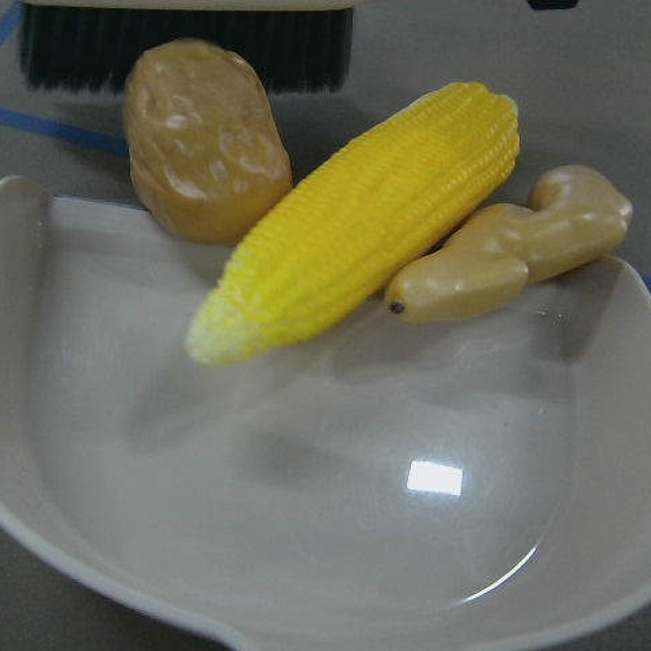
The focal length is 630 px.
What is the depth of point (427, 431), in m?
0.220
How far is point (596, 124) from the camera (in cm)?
33.2
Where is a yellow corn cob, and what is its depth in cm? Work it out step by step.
Position in the image: (398, 189)
Endpoints: (309, 176), (390, 276)
Size in the image = sqrt((390 - 309)**2 + (276 - 176)**2) = 129 px
Real size ~ 4.6 cm
Distance = focal length * real size / size in the image = 630 * 4.6 / 129 = 22.5 cm
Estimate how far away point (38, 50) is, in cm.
25.8
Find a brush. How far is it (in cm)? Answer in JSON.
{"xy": [79, 46], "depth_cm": 25.7}
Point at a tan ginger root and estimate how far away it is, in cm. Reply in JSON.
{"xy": [509, 247], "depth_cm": 22.6}
